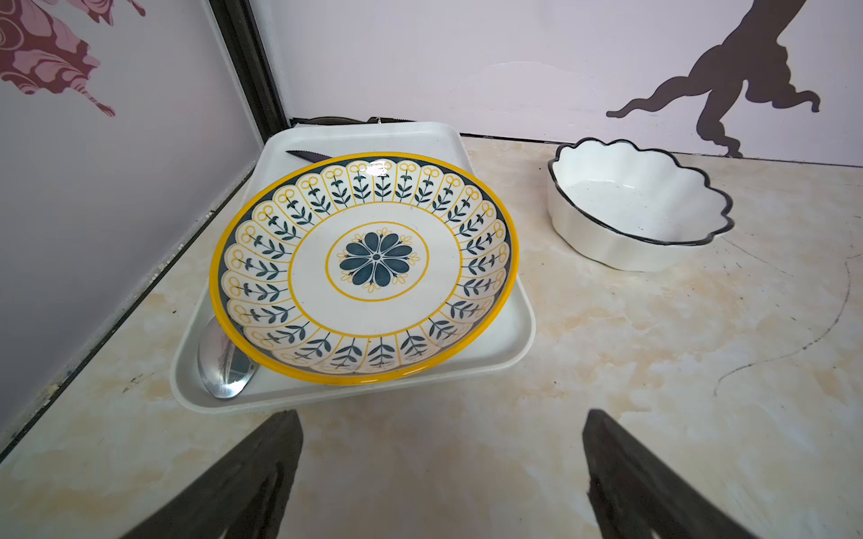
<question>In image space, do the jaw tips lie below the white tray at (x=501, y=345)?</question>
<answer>Yes.</answer>
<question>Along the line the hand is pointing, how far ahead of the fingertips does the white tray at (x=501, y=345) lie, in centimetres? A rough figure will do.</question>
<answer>Approximately 8 cm.</answer>
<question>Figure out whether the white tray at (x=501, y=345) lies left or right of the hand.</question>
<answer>Right.</answer>
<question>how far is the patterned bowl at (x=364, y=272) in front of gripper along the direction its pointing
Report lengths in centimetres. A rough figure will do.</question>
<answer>Approximately 13 cm.</answer>
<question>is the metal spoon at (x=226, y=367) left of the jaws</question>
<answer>Yes.</answer>
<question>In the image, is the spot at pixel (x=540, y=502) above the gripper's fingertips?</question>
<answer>No.</answer>
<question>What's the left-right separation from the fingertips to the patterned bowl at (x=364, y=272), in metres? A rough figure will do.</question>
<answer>Left 0.05 m.</answer>
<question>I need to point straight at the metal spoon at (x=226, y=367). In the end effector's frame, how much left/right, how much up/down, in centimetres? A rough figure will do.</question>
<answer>Left 12 cm; down 4 cm.</answer>
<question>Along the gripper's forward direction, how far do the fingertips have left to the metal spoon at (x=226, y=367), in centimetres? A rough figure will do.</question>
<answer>Approximately 7 cm.</answer>
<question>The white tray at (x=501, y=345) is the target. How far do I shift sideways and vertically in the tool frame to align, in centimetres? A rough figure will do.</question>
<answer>Right 4 cm; down 4 cm.</answer>
